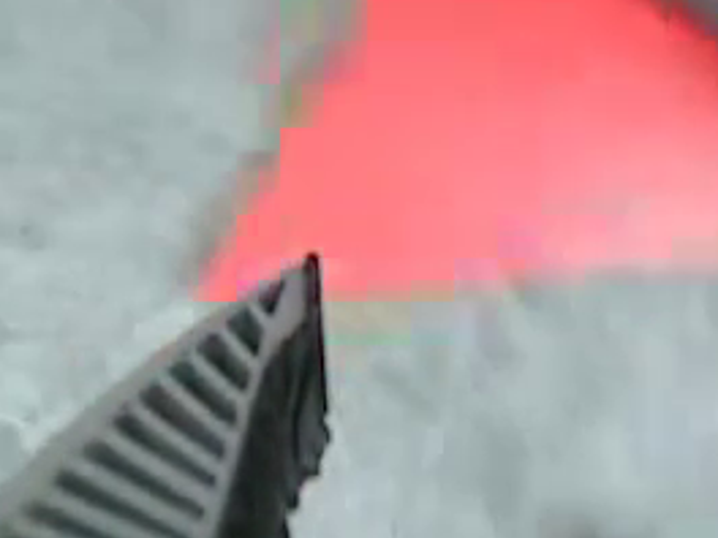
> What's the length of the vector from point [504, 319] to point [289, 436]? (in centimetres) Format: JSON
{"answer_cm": 7}
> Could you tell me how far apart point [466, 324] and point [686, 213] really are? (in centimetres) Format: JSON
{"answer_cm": 4}
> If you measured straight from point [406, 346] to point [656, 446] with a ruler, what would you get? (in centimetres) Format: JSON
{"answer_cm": 4}
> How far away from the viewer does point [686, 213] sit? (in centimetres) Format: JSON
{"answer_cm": 16}
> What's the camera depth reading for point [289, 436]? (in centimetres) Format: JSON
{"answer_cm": 11}
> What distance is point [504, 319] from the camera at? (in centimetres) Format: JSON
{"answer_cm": 18}
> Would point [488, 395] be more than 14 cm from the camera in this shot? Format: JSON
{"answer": true}
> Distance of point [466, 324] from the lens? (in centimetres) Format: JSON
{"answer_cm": 18}
